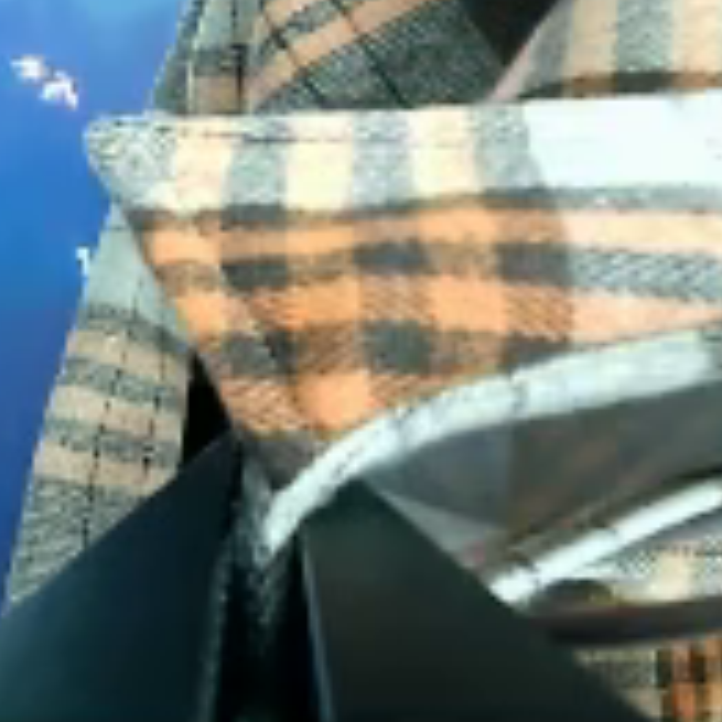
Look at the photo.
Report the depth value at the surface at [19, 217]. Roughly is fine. 311mm, roughly.
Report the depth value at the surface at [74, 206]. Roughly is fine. 318mm, roughly.
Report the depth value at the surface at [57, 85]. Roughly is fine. 317mm, roughly.
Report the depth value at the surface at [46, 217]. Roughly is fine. 315mm, roughly.
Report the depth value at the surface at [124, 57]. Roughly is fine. 326mm, roughly.
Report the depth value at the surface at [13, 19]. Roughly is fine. 310mm, roughly.
